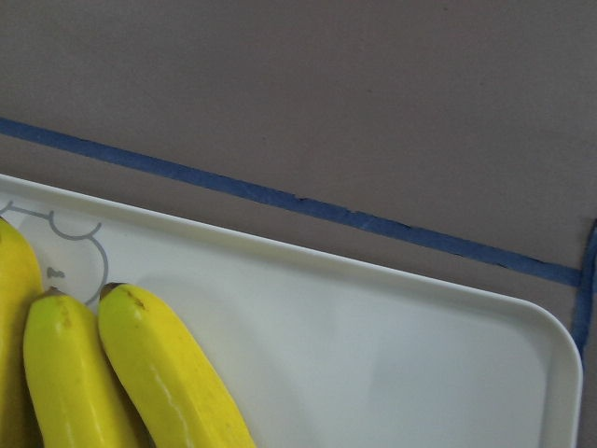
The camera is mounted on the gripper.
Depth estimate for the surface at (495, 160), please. roughly 253 millimetres
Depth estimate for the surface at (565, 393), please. roughly 215 millimetres
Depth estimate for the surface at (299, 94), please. roughly 265 millimetres
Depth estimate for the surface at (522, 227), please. roughly 242 millimetres
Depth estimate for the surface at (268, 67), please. roughly 270 millimetres
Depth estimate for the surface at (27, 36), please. roughly 279 millimetres
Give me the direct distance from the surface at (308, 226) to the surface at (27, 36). roughly 221 millimetres
